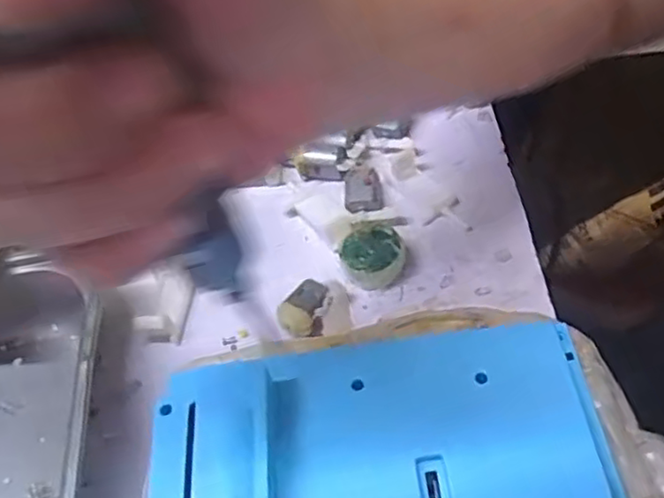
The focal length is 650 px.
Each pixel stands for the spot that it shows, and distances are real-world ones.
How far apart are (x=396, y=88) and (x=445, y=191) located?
15.9 cm

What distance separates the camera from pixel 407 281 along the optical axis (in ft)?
1.084

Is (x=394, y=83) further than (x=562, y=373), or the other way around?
(x=562, y=373)

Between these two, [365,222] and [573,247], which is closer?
[365,222]

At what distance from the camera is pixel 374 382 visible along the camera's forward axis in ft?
0.771

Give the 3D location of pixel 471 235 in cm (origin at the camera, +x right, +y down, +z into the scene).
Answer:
(7.5, -0.7, 34.5)

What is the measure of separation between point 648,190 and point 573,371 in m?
0.505

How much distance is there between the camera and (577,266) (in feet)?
2.530

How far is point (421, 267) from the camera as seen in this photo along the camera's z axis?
33.5 centimetres

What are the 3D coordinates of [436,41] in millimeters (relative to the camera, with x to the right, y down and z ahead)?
(34, -67, 209)

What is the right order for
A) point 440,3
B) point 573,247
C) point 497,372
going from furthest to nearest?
point 573,247 > point 497,372 > point 440,3

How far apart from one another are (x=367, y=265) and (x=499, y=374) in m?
0.105

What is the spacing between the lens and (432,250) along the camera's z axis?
341 mm

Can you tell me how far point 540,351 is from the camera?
0.241 m

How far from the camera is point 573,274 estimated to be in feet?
2.551

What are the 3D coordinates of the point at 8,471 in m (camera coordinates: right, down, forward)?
(-0.137, 0.094, 0.284)

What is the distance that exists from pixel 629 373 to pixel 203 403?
0.262m

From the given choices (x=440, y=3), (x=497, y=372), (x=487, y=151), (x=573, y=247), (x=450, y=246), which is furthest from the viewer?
(x=573, y=247)

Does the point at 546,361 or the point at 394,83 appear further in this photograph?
the point at 546,361

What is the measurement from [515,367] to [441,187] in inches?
5.98

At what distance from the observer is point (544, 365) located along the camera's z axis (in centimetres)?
23.6

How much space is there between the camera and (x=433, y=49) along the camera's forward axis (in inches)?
8.27
